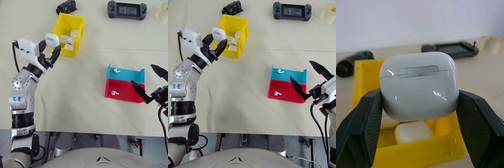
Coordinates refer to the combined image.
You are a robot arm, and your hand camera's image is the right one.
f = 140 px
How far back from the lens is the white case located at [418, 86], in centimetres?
9.0

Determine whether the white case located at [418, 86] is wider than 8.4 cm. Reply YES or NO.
NO

